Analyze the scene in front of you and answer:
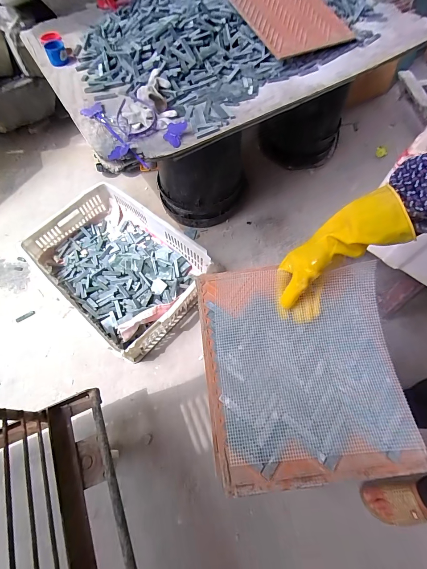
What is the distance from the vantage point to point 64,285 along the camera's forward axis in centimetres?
89.8

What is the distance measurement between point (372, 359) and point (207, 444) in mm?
538

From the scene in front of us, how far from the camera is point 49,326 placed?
89.8cm

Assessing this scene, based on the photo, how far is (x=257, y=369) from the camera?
48.4 cm

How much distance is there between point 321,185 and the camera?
1.225 meters

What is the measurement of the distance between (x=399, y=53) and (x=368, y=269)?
2.713 ft

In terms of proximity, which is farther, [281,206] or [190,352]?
[281,206]

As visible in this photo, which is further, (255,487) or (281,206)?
(281,206)

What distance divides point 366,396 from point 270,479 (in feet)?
0.647

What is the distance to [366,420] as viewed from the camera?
0.455 meters

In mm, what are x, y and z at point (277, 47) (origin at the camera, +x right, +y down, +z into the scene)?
(176, -658, 779)

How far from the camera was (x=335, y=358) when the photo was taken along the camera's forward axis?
1.610 ft

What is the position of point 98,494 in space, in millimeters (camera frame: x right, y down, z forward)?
(-296, 539, 725)

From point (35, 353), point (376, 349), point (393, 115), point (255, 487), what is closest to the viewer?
point (255, 487)

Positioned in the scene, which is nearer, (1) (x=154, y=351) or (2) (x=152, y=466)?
(2) (x=152, y=466)

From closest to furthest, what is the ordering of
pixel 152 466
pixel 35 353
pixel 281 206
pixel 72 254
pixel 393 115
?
pixel 152 466, pixel 35 353, pixel 72 254, pixel 281 206, pixel 393 115

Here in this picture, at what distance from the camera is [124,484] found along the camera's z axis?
2.436ft

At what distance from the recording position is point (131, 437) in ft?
2.655

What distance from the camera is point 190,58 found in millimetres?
795

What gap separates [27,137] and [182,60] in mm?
848

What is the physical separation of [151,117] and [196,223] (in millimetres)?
449

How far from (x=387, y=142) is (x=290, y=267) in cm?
126.9

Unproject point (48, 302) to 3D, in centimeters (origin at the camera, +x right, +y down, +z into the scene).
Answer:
(-55.5, 6.2, 92.2)
